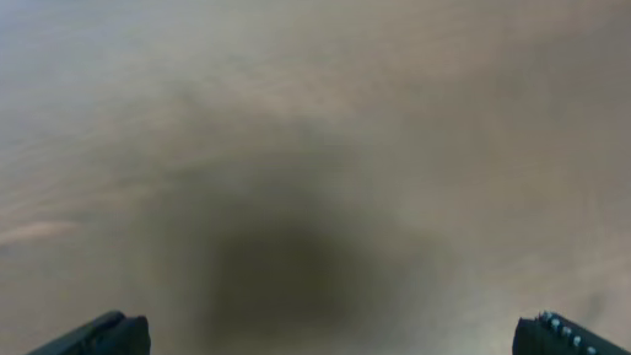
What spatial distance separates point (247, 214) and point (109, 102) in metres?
0.151

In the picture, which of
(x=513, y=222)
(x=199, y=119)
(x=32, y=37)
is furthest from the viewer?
(x=32, y=37)

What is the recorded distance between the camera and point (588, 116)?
0.272 m

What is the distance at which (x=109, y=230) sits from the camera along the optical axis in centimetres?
26.6

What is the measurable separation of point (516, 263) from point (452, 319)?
0.053 metres

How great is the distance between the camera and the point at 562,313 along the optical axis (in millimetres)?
215

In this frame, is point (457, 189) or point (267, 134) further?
point (267, 134)

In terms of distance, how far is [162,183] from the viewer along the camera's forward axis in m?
0.278

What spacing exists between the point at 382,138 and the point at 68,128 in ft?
0.771

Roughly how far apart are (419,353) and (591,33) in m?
0.280

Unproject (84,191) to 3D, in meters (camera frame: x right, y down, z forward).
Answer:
(-0.160, 0.010, 0.281)

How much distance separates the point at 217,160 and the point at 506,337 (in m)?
0.213

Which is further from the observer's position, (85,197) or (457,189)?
(85,197)

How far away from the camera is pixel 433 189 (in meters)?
0.258

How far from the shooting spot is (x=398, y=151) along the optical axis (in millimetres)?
273

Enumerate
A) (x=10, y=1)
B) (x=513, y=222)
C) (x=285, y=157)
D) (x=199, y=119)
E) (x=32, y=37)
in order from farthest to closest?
(x=10, y=1)
(x=32, y=37)
(x=199, y=119)
(x=285, y=157)
(x=513, y=222)

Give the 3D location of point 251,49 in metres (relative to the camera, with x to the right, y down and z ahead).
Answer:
(-0.052, -0.103, 0.329)

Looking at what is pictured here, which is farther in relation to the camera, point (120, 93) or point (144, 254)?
point (120, 93)

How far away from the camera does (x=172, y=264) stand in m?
0.251

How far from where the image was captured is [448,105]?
0.287 meters

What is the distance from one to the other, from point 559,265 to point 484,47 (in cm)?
17.5

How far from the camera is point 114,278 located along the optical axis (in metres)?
0.250

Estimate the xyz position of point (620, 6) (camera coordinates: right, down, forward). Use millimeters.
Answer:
(249, -139, 316)
